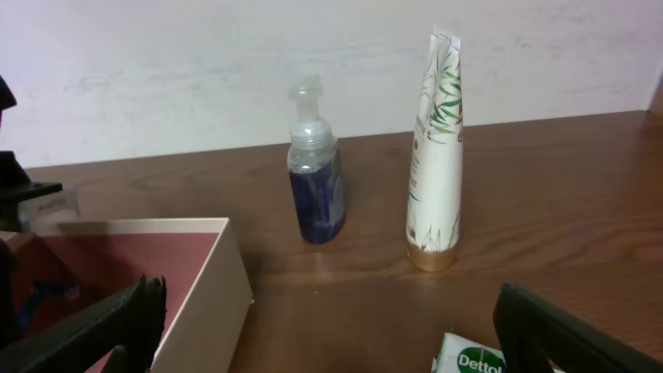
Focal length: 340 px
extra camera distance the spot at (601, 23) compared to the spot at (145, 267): 21.1 cm
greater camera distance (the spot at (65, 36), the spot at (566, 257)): the spot at (65, 36)
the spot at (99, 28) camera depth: 50.2 cm
